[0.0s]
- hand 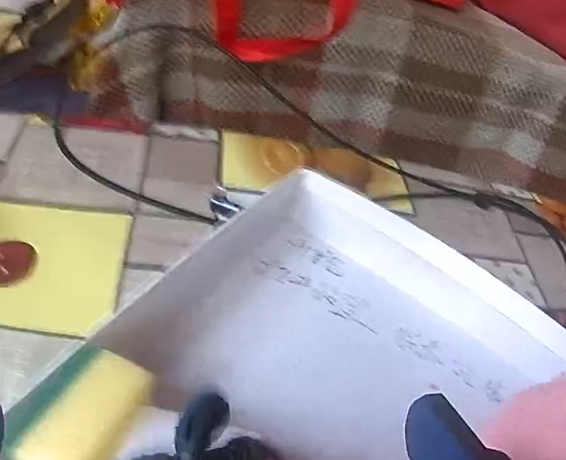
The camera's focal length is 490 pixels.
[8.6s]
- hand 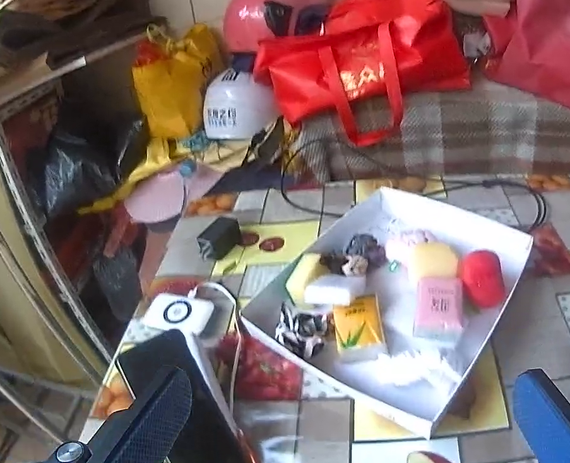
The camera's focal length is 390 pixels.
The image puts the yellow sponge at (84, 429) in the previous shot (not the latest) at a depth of 15.1 cm.
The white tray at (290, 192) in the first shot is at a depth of 29.9 cm.
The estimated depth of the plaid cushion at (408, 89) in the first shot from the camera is 49.2 cm.
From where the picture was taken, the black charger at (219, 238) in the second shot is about 59.5 cm away.
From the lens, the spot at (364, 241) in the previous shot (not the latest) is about 30.3 cm away.
